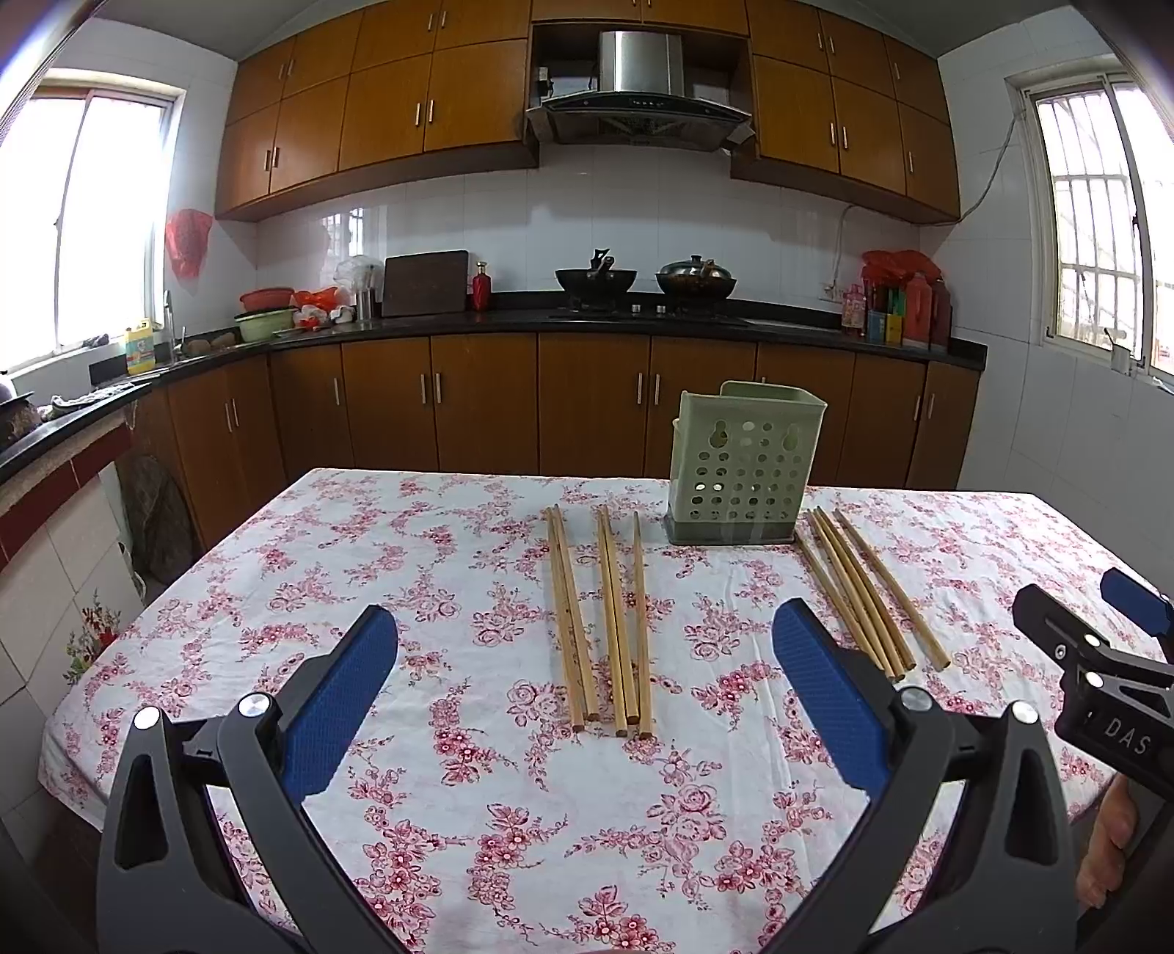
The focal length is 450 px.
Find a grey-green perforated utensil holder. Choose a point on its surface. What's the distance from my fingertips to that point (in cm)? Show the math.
Where the fingertips would meet: pixel (584, 595), depth ~ 13.1 cm
Grey-green perforated utensil holder: pixel (743, 445), depth ~ 37.2 cm
Ahead = object depth - fingertip depth = 37.2 - 13.1 = 24.1 cm
Right of the fingertips ~ 13.6 cm
Down from the fingertips ~ -6.2 cm
Straight-line distance = sqrt(ahead**2 + right**2 + down**2) = sqrt(24.1**2 + 13.6**2 + (-6.2)**2) = 28.4 cm
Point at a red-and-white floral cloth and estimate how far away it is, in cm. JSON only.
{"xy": [483, 826], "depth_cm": 16.1}
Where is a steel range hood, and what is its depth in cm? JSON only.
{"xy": [642, 104], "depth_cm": 122.1}
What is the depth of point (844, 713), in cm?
7.0
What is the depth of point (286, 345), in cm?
145.4
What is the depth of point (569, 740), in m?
0.216
